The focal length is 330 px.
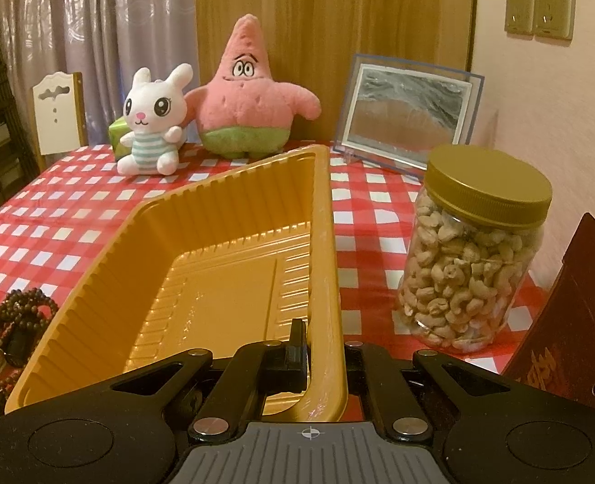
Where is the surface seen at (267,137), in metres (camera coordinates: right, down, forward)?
(-0.048, -0.165, 0.520)

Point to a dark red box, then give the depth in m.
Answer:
(592, 322), 0.073 m

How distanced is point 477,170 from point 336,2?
1.493 ft

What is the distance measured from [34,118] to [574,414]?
1955mm

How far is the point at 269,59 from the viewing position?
541 millimetres

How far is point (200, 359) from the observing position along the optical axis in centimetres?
8.3

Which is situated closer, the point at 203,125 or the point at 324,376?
the point at 324,376

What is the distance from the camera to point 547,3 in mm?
223

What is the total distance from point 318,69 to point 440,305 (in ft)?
1.564

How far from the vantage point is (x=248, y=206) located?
0.295 metres

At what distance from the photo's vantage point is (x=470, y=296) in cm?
20.6

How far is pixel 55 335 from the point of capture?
0.562 feet

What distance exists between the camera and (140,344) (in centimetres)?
23.3

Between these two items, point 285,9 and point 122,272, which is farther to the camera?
point 285,9

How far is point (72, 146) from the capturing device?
129.1 centimetres

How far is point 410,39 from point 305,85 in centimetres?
20.6

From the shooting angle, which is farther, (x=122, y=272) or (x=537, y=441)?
(x=122, y=272)

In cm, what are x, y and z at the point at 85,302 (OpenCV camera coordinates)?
(-15.1, 4.2, 20.6)
